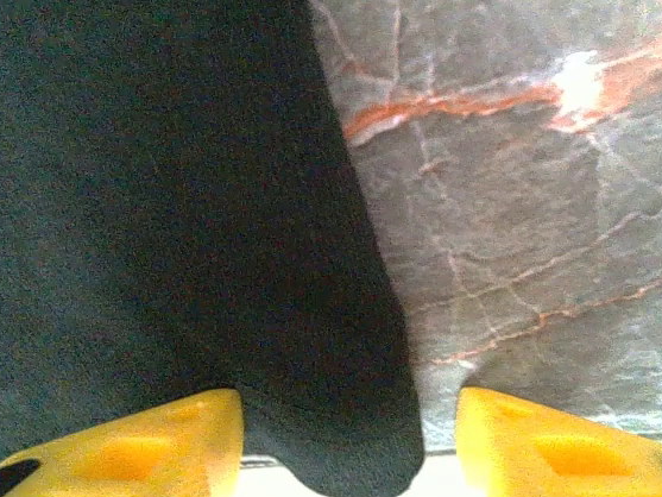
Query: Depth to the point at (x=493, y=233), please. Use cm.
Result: About 7cm
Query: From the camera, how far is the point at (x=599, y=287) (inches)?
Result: About 3in
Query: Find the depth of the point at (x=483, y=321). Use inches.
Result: About 3in
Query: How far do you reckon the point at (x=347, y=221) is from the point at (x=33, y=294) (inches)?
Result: About 2in
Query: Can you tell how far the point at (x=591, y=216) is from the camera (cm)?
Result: About 6cm
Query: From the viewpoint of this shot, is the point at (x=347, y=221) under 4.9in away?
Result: Yep
